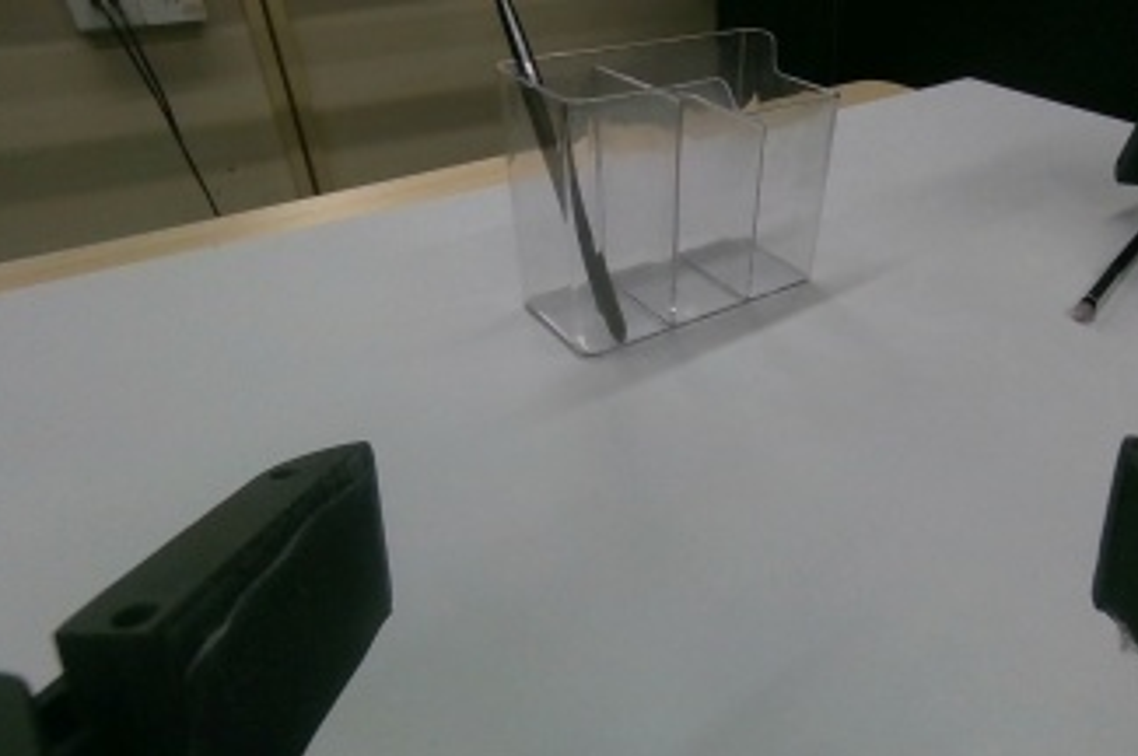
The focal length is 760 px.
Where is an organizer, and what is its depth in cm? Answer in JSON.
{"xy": [667, 138], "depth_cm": 26.9}
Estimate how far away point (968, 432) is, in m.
0.275
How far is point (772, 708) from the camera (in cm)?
18.8
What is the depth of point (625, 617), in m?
0.208
